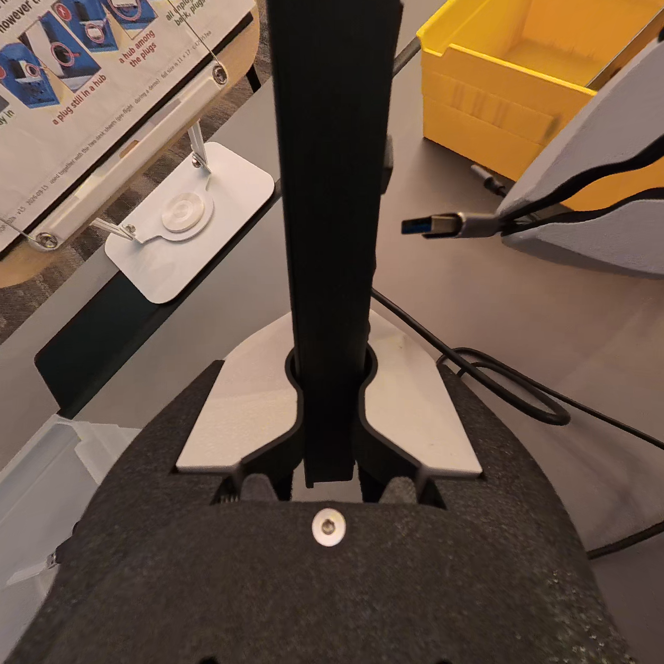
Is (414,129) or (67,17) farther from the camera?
(414,129)

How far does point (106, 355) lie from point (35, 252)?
0.513ft

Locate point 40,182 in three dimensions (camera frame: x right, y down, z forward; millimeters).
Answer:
(-214, -110, 205)

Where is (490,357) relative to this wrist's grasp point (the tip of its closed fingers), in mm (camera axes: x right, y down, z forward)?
(143, 31, 107)

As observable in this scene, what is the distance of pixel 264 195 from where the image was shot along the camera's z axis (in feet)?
1.188

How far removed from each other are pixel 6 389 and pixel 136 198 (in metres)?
1.527

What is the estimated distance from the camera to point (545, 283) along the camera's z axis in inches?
10.40

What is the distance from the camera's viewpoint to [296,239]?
2.43 inches

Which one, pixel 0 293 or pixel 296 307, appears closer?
pixel 296 307

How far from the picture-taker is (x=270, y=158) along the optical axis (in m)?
0.384

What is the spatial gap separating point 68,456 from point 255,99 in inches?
20.02

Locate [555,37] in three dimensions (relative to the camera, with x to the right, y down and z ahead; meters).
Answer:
(0.264, -0.348, 0.328)

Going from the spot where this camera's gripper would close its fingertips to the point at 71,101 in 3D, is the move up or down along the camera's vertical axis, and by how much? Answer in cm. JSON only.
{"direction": "up", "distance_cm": 15.5}

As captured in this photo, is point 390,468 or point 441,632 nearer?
point 441,632

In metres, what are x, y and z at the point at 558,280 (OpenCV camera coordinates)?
(0.214, -0.048, 0.263)

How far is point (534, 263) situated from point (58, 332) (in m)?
0.574

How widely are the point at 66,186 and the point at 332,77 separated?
0.270 metres

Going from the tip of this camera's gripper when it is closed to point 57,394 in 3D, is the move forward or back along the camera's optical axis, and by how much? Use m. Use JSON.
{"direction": "forward", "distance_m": 0.198}

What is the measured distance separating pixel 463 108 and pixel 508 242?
0.247 metres

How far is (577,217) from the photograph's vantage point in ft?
0.313

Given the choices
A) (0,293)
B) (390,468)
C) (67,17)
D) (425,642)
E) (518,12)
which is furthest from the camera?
(0,293)

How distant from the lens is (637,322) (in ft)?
0.787

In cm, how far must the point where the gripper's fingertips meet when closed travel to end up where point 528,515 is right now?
10.7

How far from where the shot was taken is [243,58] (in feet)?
0.800

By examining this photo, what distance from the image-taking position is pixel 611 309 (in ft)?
0.809

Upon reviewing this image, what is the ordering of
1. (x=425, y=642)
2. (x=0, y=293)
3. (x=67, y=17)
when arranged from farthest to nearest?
(x=0, y=293) > (x=67, y=17) > (x=425, y=642)

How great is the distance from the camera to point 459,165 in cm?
32.1
